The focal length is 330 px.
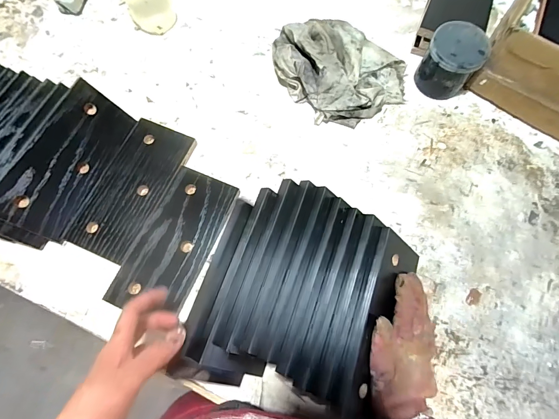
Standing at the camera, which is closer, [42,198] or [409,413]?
[409,413]

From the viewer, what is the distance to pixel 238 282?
36.7cm

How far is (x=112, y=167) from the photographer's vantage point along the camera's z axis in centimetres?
47.2

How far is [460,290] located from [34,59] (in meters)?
0.758

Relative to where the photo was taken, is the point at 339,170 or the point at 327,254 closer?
the point at 327,254

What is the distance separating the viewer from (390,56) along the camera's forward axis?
0.551 m

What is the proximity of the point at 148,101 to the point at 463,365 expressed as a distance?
587 mm

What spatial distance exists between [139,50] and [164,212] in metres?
0.312

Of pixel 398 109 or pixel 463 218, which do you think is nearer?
pixel 463 218

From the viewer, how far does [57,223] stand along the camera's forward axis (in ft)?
1.435

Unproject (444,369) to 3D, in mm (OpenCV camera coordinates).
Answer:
(205, 199, 406)

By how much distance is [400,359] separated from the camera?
350 millimetres

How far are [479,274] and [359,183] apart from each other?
0.674ft

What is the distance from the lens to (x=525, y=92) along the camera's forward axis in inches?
19.41

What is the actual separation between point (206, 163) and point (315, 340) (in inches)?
11.58

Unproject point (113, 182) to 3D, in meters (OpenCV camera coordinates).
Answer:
(-0.235, -0.038, 0.465)

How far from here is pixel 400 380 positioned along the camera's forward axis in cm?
34.3

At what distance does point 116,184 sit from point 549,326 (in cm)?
61.5

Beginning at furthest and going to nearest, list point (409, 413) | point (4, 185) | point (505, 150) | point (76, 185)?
point (505, 150) > point (76, 185) > point (4, 185) > point (409, 413)

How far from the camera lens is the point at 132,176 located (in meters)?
0.469

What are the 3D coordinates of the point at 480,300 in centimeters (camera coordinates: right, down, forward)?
(26.7, 12.0, 43.4)

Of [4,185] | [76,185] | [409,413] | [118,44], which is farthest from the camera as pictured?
[118,44]

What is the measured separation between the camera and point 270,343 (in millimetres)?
346
